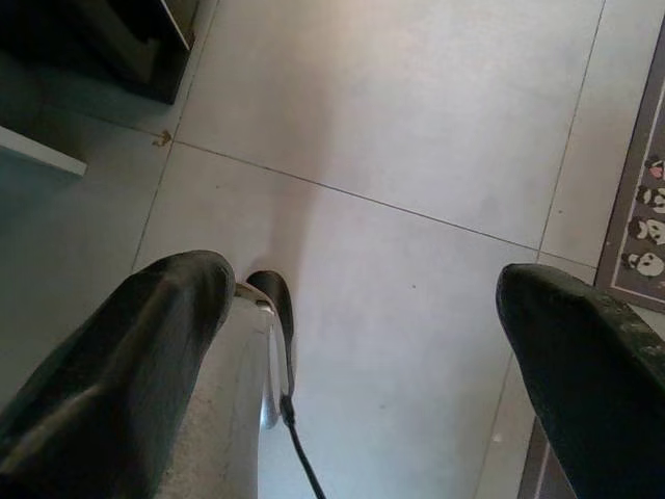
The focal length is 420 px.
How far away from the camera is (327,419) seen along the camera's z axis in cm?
63.0

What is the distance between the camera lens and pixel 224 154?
2.054ft

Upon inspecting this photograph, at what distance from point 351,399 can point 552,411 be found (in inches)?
23.12

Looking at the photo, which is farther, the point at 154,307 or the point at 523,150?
the point at 523,150

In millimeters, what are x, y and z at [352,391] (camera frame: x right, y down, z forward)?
(30, 220, 631)

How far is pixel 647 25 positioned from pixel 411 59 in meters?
0.383

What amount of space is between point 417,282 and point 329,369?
185mm

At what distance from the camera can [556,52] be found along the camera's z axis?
665mm

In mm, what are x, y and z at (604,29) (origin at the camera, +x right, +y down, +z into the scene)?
(433, -343, 670)

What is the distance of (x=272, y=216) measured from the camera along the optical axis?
2.061 feet

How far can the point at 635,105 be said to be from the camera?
0.650 meters

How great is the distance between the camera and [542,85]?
2.156ft

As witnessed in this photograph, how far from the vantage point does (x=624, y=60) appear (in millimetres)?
667

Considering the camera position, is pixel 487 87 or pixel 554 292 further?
pixel 487 87

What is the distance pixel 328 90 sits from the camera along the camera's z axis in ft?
2.118

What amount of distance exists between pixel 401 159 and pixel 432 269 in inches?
6.79

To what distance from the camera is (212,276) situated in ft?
0.305

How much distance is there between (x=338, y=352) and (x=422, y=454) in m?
0.199

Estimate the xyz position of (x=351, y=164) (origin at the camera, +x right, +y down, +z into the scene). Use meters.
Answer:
(0.028, -0.120, 0.634)

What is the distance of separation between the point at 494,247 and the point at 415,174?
0.535 ft
